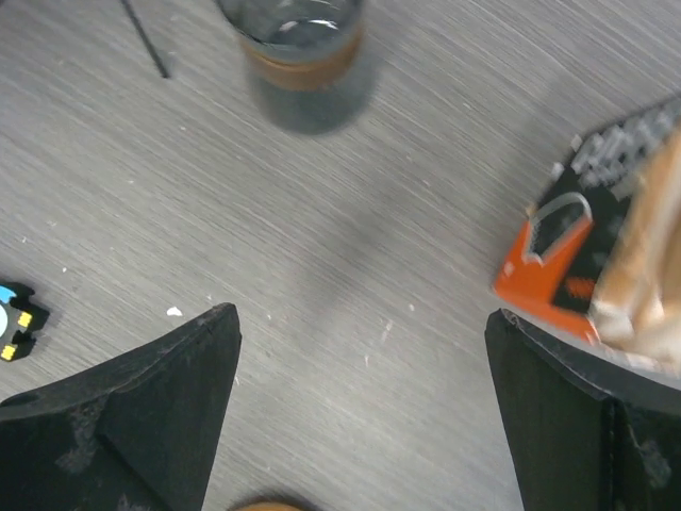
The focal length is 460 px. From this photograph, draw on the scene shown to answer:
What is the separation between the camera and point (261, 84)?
0.336m

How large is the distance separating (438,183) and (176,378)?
0.268 m

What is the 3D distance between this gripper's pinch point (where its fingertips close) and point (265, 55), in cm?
14.7

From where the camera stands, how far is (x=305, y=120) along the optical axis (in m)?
0.335

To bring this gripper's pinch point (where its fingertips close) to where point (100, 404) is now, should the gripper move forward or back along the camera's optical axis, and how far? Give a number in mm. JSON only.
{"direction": "back", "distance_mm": 73}

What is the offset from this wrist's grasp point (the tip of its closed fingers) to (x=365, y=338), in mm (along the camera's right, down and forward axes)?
(12, 40, 187)

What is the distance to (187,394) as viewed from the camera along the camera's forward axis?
10.9 cm

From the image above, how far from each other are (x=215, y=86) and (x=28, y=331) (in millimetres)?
213

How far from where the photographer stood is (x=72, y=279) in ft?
1.116

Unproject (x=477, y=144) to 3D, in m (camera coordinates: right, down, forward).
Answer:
(0.101, -0.082, 0.333)

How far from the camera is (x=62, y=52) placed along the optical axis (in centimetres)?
33.8

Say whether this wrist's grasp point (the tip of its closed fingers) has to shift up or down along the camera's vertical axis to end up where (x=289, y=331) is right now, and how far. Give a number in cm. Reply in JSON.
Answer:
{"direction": "down", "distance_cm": 3.5}

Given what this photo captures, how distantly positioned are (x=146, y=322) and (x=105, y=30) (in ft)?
0.687

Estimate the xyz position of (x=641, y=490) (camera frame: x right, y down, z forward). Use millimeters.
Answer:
(43, 34, 63)

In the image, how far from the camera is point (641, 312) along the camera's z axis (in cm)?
19.7

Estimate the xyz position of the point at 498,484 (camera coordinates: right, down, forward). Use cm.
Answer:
(11.9, 17.3, 33.6)

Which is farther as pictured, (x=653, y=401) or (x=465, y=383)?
(x=465, y=383)

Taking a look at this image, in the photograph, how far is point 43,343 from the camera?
341 millimetres

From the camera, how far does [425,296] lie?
335 mm

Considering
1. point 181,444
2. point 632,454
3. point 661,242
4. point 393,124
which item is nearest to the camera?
point 632,454

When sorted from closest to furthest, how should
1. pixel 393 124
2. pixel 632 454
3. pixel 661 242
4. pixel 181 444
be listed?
pixel 632 454 → pixel 181 444 → pixel 661 242 → pixel 393 124

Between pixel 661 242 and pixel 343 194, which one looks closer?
pixel 661 242

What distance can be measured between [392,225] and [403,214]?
0.038 feet

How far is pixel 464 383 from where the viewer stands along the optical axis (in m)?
0.335

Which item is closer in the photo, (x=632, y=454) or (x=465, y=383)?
(x=632, y=454)

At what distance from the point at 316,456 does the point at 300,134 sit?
0.771ft

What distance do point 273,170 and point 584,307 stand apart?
0.224 m
